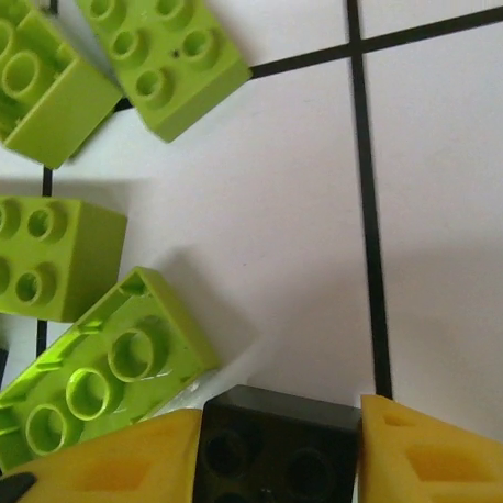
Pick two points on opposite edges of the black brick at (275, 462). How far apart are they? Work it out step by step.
Actual span: about 2.9 cm
Edge pixels: (198, 454), (354, 472)
Apparent span = sqrt((354 - 198)^2 + (472 - 454)^2) = 157 px
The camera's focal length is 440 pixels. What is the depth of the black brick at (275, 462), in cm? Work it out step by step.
Distance = focal length * actual span / apparent span = 440 * 2.9 / 157 = 8.1 cm
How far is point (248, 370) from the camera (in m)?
0.11
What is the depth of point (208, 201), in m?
0.12
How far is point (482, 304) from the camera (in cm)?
9.3
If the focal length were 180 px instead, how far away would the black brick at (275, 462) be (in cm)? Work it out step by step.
Distance = focal length * actual span / apparent span = 180 * 2.9 / 157 = 3.3 cm
